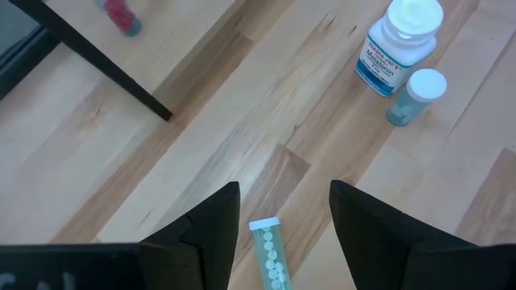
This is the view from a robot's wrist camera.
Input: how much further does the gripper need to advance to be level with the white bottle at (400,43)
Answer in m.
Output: About 0.119 m.
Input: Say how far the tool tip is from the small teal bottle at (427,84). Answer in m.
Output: About 0.163 m.
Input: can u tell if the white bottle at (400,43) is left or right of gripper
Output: Right.
